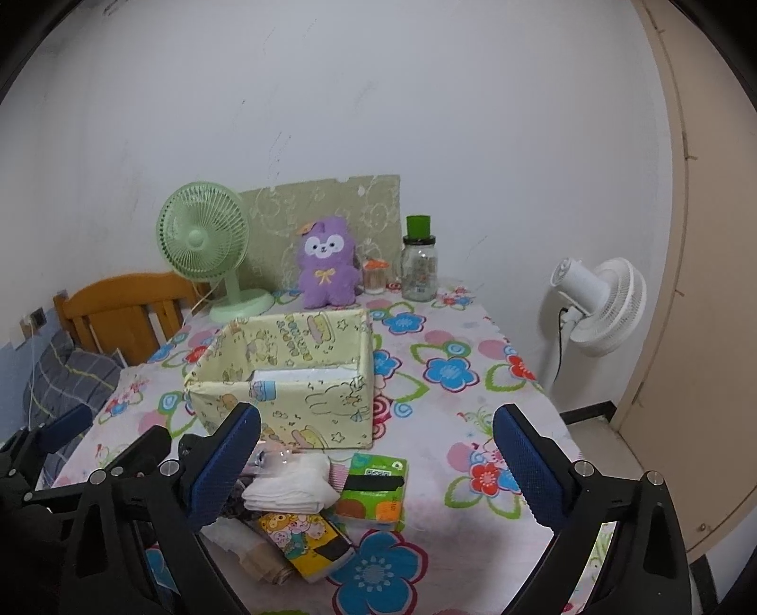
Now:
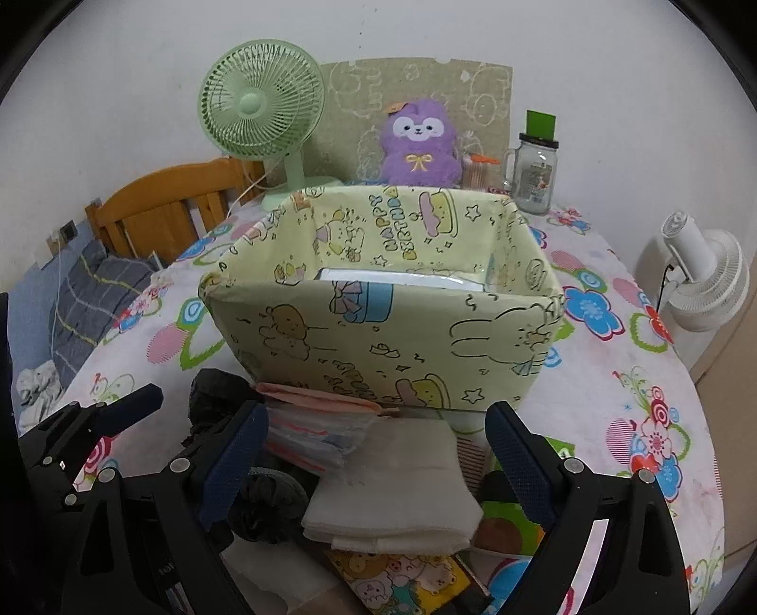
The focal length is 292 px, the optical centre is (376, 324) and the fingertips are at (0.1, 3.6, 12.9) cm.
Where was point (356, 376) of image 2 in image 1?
[270, 431]
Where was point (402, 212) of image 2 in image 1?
[298, 330]
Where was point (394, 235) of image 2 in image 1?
[295, 346]
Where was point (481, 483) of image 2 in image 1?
[345, 483]
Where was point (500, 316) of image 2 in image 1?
[327, 390]
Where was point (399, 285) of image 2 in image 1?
[278, 380]
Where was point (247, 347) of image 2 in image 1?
[211, 418]
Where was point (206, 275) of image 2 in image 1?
[186, 379]
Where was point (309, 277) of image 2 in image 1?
[245, 377]
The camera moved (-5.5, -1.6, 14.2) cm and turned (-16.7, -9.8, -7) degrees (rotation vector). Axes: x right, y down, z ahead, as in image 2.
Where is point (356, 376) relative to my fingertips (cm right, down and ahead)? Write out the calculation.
In image 1: (270, 431)
Lens distortion: too large to triangulate
Depth ≈ 16.7 cm
Right of the camera = (x - centre x) · depth / focal length = (356 - 376) · 16.7 / 292 = -1.1 cm
Down from the camera = (y - centre y) · depth / focal length = (376 - 324) · 16.7 / 292 = 3.0 cm
Offset = (right, down, depth) - fingertips = (-1.1, 3.0, 16.7) - (0.1, 3.6, 12.9) = (-1.2, -0.6, 3.8) cm
Would the fingertips close on that exact spot? no
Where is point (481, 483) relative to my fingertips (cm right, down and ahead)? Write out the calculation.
In image 1: (345, 483)
Lens distortion: large, but it has little effect on this depth
With the camera's turn undone = (345, 483) rotated by (16.7, 9.8, 7) degrees = (384, 383)
Disparity in y = 383 - 483 = -100 px
Pixels from centre = 383 - 324 = 59 px
Depth = (focal length · move down - pixels from centre · move ahead) / disparity = (292 · (-1.6) - 59 · 14.2) / (-100) = (-467.2 - 837.8) / (-100) = -1305 / (-100) = 13.1 cm
Right of the camera ≈ 5.5 cm
Down from the camera ≈ 8.5 cm
Offset = (right, down, depth) - fingertips = (5.5, 8.5, 13.1) - (0.1, 3.6, 12.9) = (5.4, 4.9, 0.2) cm
Would the fingertips close on that exact spot? no
